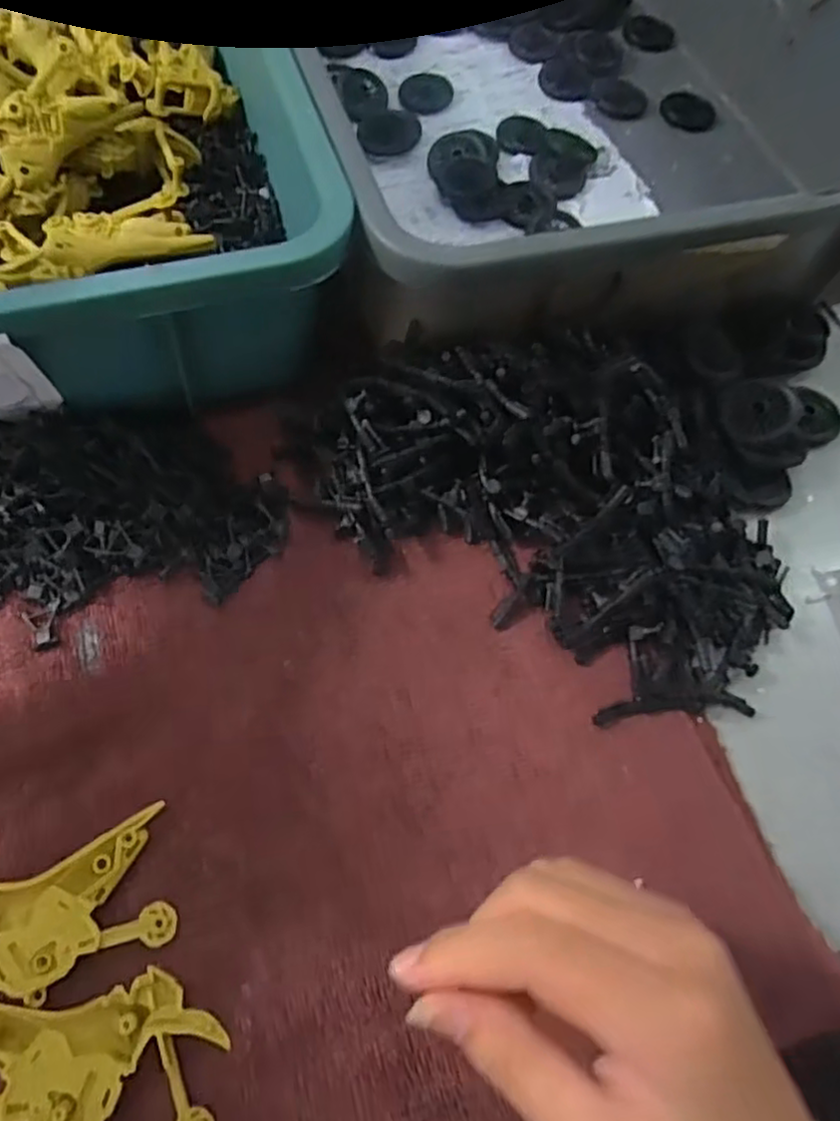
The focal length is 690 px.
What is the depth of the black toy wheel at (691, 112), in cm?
51.1
